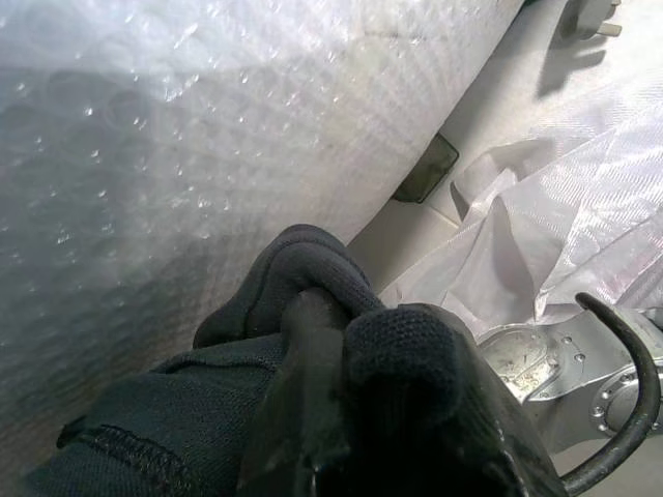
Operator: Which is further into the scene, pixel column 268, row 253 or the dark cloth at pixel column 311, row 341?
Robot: pixel column 268, row 253
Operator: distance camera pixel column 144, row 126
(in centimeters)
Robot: 8.7 centimeters
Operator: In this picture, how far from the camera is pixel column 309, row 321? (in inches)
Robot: 3.6 inches
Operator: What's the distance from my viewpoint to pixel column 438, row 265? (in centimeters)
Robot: 45.7 centimeters
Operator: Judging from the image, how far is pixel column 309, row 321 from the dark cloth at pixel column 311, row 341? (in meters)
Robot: 0.013 meters
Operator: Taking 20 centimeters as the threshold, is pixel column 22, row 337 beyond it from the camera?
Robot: no
